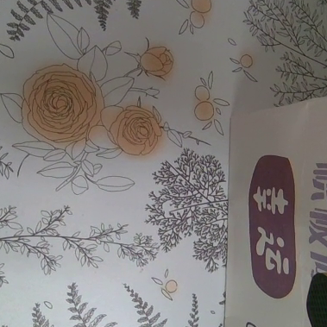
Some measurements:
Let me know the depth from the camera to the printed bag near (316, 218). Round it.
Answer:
0.15m
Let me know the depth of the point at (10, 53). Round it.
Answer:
0.16m
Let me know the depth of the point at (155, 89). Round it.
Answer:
0.19m
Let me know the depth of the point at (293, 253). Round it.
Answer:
0.16m
